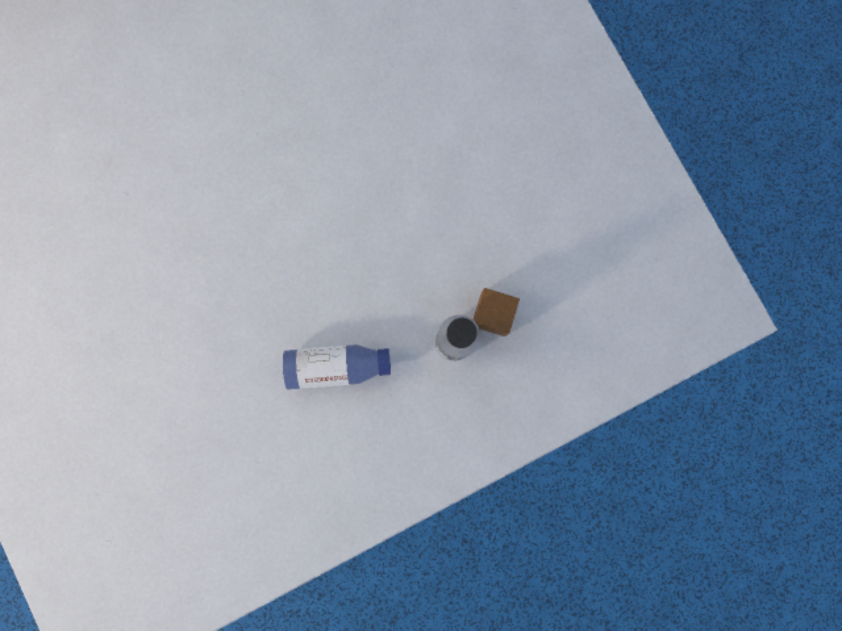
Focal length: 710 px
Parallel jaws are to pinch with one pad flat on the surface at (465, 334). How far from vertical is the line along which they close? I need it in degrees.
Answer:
0
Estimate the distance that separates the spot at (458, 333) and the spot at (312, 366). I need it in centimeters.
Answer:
17
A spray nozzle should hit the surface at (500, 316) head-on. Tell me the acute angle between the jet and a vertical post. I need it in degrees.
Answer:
0
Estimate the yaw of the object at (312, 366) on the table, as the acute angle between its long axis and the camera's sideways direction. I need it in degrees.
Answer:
5
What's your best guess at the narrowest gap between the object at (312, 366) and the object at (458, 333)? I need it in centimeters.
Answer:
5
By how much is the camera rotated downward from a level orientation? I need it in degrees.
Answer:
83
